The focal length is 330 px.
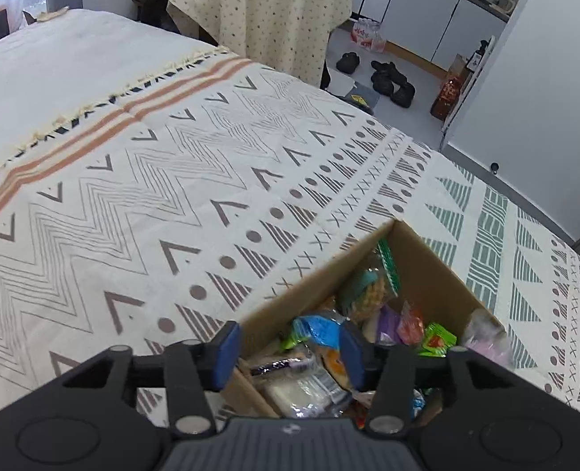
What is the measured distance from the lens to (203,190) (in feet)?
1.287

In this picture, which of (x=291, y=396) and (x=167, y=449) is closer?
(x=167, y=449)

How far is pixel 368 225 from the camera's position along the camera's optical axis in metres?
0.422

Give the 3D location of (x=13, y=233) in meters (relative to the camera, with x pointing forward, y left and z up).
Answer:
(0.290, 0.329, 0.006)

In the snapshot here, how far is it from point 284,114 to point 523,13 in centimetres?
120.7

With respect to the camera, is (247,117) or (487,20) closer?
(247,117)

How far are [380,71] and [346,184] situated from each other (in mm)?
1654

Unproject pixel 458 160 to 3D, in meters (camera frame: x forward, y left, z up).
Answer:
(1.426, -0.817, 0.369)

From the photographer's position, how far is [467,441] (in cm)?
4.7

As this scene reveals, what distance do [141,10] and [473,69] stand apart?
5.297 feet

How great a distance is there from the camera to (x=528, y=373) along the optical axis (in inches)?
12.68

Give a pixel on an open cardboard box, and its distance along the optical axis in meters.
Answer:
(431, 273), 0.282 meters

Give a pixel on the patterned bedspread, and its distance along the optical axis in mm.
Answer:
(160, 202), 366 mm

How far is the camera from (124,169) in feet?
1.287

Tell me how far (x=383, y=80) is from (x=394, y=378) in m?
1.953

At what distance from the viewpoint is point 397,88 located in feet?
5.740

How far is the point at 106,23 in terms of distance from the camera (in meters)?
0.709

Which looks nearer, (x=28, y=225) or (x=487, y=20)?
(x=28, y=225)

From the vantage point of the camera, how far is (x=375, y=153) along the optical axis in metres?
0.540

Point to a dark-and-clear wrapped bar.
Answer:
[280,367]
